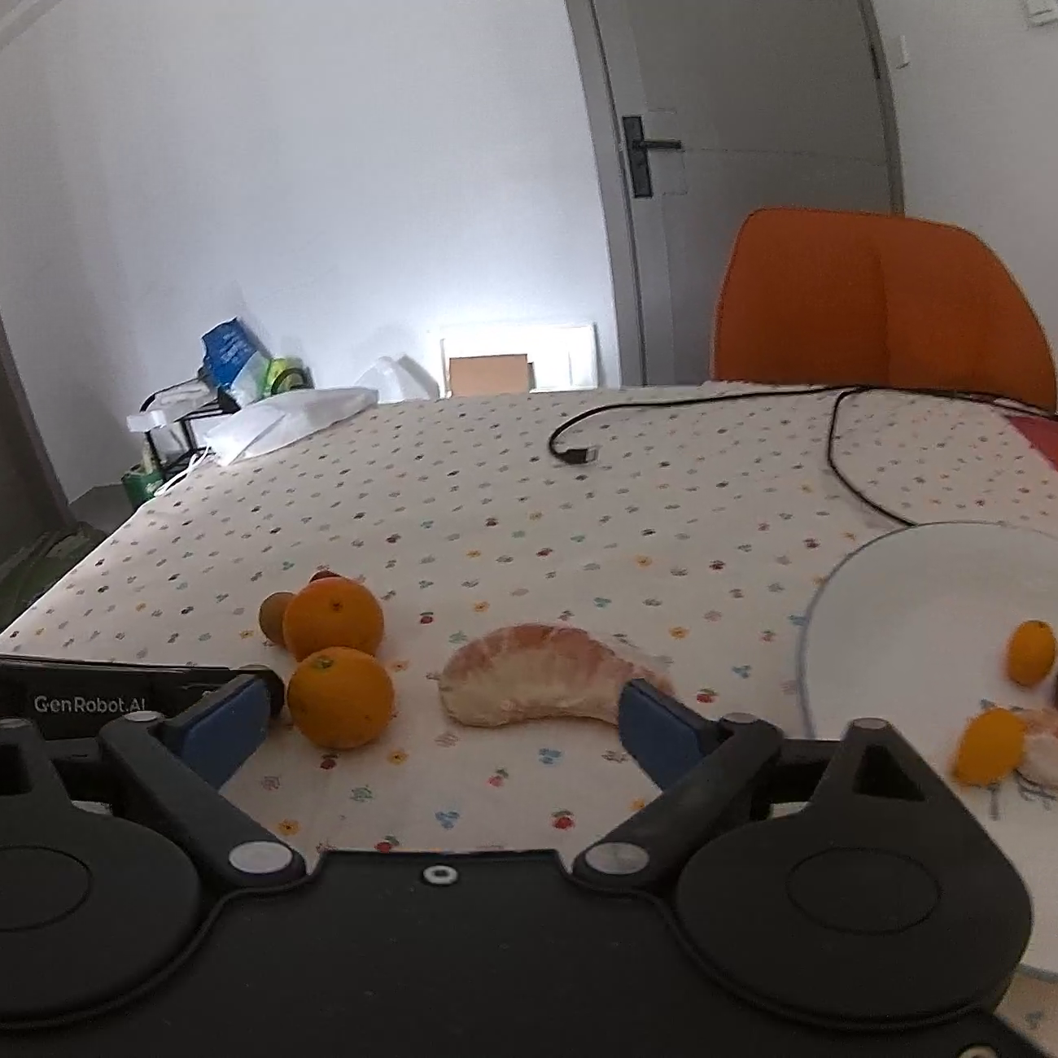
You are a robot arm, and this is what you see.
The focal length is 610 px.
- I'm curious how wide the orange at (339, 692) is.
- I'd estimate 1.6 inches.
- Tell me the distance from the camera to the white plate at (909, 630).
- Estimated at 7.2 inches.
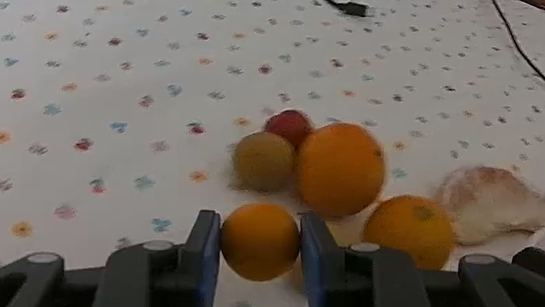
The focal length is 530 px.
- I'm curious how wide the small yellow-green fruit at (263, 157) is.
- I'd estimate 1.0 inches.
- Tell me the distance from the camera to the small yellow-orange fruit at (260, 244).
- Estimated at 5.3 inches.
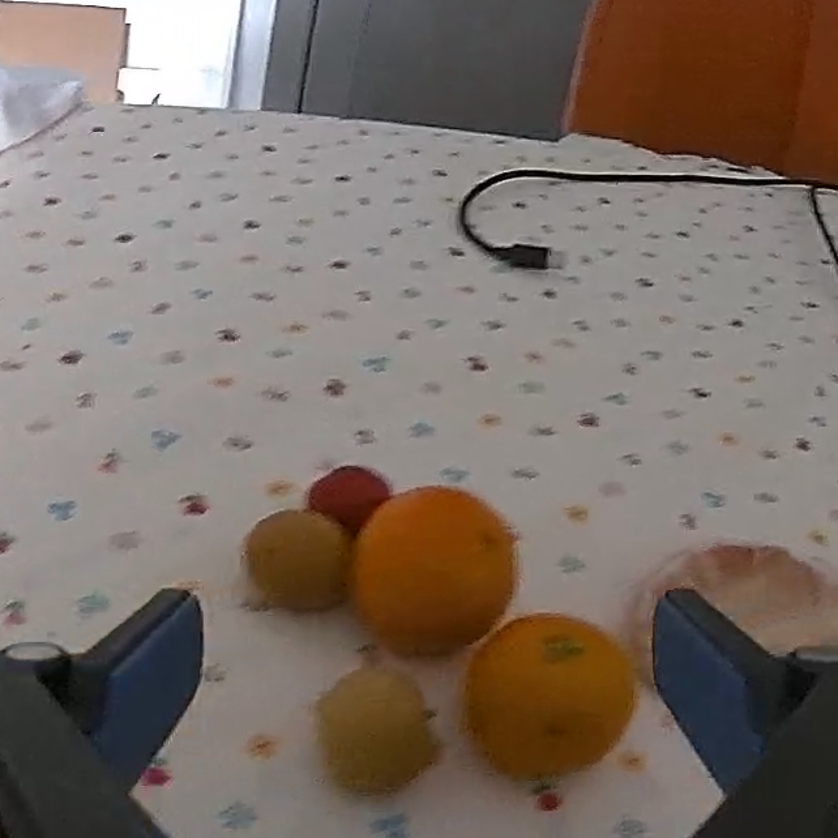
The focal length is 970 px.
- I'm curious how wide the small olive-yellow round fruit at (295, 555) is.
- I'd estimate 1.0 inches.
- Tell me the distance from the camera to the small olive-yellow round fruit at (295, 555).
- Estimated at 9.3 inches.
